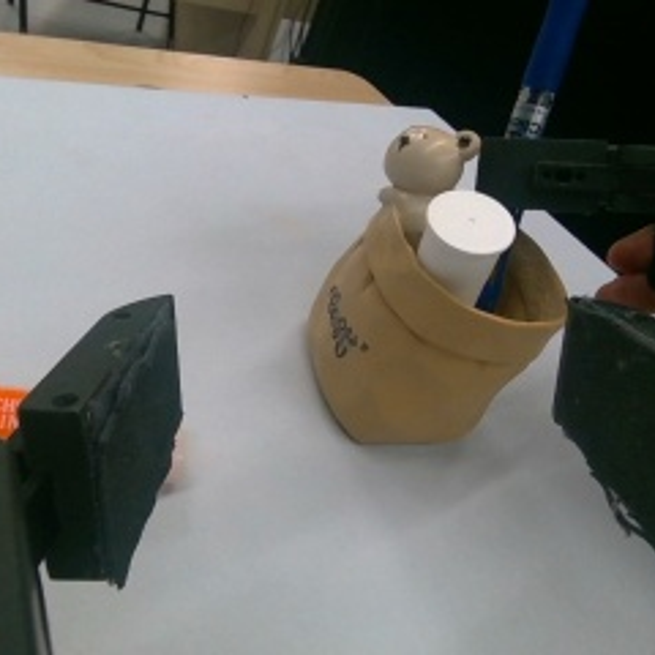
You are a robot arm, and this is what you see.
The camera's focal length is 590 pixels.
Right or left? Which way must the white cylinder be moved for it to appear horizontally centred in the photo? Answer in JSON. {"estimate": "left"}
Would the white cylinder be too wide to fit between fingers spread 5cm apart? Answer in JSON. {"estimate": false}
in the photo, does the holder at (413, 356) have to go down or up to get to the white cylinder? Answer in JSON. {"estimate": "up"}
